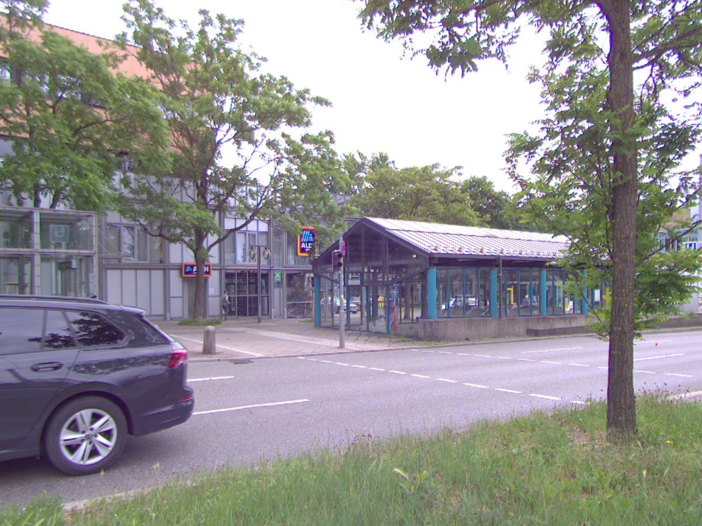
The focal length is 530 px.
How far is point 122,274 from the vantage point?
90.7ft

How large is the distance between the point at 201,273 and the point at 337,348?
12.6 m

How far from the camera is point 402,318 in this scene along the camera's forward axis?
27743 mm

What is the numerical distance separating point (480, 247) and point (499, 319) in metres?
2.81

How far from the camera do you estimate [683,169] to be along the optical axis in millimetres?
4922

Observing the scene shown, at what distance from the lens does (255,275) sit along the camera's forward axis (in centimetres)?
2749

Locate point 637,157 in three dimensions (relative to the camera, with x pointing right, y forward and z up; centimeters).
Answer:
(264, 505, 93)

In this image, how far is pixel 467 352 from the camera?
14.0 meters

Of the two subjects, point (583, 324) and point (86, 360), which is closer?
point (86, 360)

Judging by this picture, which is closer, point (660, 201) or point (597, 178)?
point (597, 178)

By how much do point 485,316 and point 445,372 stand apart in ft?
35.3

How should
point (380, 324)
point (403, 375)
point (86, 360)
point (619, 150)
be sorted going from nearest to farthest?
1. point (619, 150)
2. point (86, 360)
3. point (403, 375)
4. point (380, 324)

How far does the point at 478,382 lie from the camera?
8912 mm

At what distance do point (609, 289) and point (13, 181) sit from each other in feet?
55.9

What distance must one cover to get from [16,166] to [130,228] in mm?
14250

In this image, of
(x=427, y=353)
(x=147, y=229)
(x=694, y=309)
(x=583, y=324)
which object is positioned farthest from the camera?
(x=694, y=309)

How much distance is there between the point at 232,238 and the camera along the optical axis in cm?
3186

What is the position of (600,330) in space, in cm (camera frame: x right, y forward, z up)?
(211, 456, -55)

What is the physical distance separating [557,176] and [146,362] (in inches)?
170

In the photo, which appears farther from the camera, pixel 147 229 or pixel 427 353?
pixel 147 229

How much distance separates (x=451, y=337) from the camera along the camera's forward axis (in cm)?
1907

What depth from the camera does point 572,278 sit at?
4892 mm

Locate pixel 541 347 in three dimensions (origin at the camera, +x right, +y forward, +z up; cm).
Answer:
(547, 1535, -236)
